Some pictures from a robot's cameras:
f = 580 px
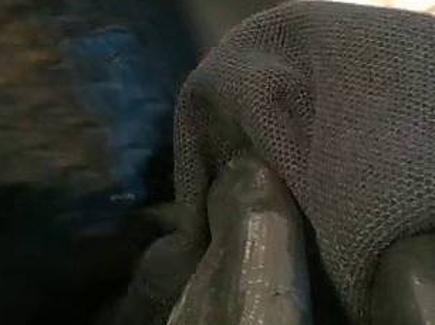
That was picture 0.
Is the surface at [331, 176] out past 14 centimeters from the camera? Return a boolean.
false
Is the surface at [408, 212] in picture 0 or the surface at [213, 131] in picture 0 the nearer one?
the surface at [408, 212] in picture 0
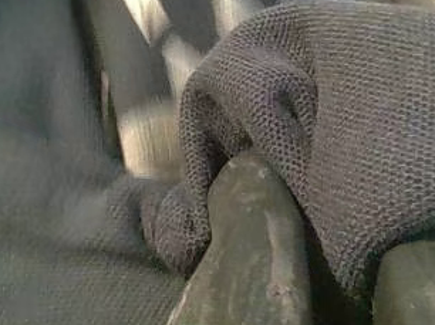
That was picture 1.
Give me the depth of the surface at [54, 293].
11.3 centimeters
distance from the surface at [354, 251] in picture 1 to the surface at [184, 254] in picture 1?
4.4 centimeters
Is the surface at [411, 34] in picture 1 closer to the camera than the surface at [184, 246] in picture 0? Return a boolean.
true
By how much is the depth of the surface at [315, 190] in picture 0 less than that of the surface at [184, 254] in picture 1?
2.8 centimeters
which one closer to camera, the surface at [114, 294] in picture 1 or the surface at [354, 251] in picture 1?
the surface at [354, 251] in picture 1
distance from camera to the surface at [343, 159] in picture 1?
7.2 centimeters
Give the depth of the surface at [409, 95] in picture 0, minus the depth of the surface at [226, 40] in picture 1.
-2.9 centimeters
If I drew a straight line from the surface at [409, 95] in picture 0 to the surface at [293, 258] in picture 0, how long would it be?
2.5 centimeters
